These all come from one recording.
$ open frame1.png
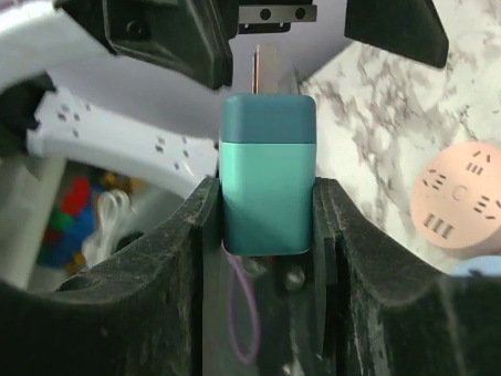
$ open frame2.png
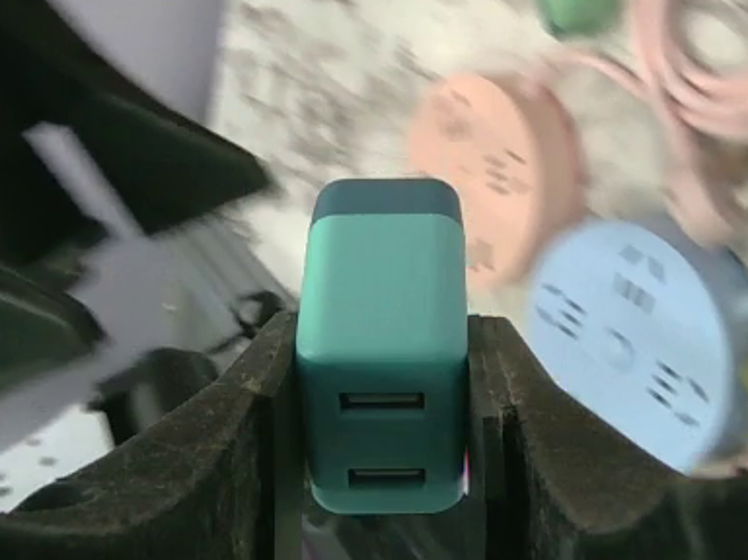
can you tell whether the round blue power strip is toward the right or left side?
right

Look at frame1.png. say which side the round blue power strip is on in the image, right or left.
right

